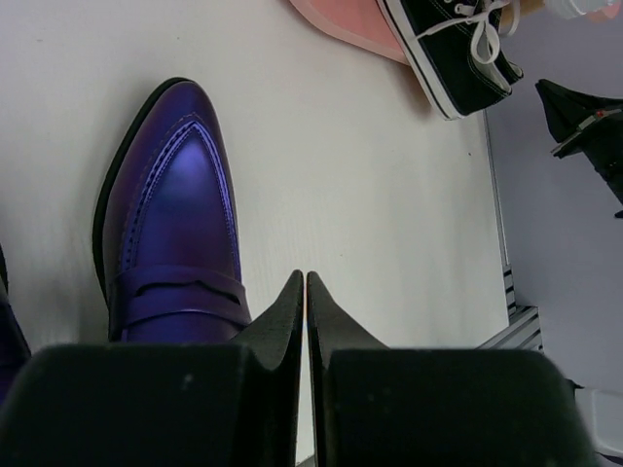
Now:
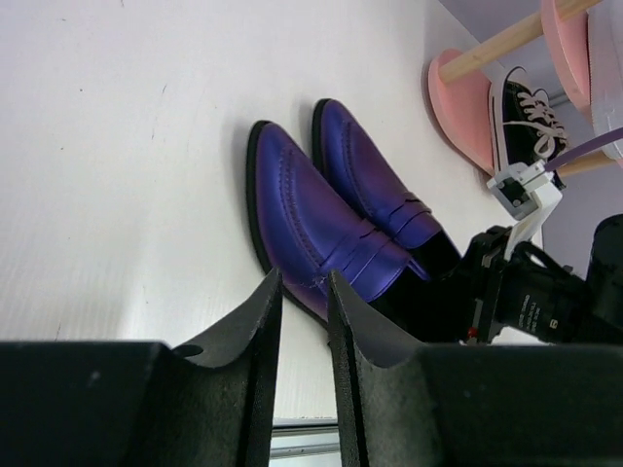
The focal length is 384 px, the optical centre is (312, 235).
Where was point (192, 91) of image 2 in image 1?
out of view
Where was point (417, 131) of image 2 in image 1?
[255, 31]
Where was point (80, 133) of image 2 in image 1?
out of view
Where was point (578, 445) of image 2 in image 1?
on the gripper
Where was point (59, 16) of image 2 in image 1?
out of view
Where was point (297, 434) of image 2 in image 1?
out of view
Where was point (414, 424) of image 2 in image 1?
on the gripper
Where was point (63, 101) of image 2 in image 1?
out of view
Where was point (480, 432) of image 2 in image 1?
on the gripper
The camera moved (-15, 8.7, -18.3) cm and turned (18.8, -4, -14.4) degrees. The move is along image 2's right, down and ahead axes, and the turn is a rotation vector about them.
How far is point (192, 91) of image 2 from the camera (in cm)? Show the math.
Same point in image 1: out of view, so can't triangulate
Depth: about 35.4 cm
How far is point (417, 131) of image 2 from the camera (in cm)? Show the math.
Same point in image 1: (255, 31)
Lens distortion: small
With the camera's turn undone = (255, 31) rotated by (-18.8, 4, 14.4) degrees = (319, 169)
Disparity in x = 319 - 417 = -98 px
Pixels from centre = 319 - 312 = 7 px
Depth = (focal length * move right - pixels from centre * move ahead) / disparity = (384 * (-15) - 7 * (-18.3)) / (-98) = (-5760 - (-128.1)) / (-98) = -5631.9 / (-98) = 57.5 cm
